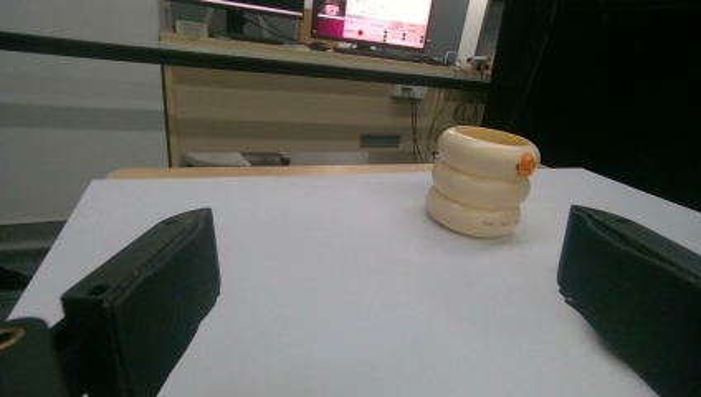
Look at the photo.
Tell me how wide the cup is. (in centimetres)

9.7 cm

